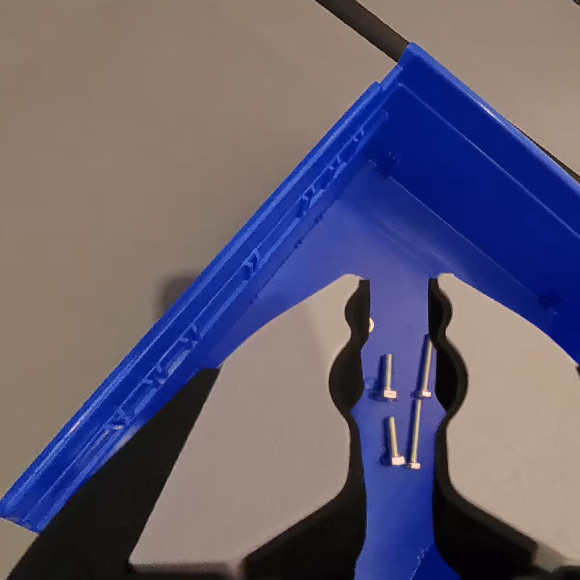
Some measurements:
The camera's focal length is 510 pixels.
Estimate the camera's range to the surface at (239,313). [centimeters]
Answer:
32.7 centimeters.
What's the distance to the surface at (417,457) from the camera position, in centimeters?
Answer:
32.1 centimeters.
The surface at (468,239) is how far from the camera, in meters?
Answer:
0.362 meters.
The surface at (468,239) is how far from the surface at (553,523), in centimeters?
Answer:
32.5 centimeters.
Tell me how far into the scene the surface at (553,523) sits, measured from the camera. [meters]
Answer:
0.060 meters.
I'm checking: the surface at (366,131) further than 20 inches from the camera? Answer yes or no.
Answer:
No.
